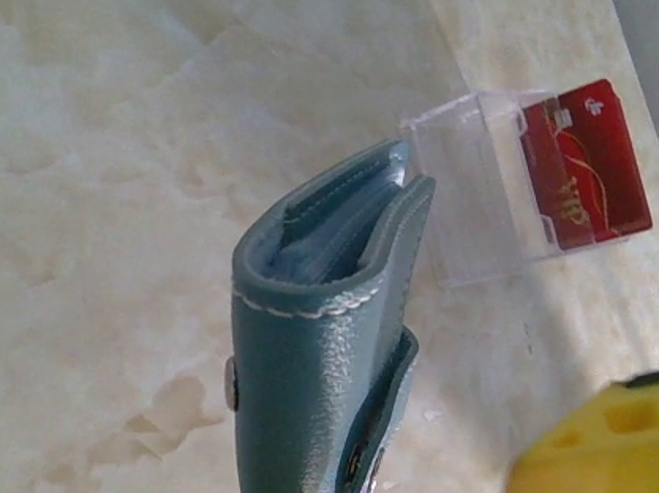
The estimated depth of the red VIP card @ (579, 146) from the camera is 38.3 centimeters.
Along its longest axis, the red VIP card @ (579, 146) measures 9.6 centimeters.
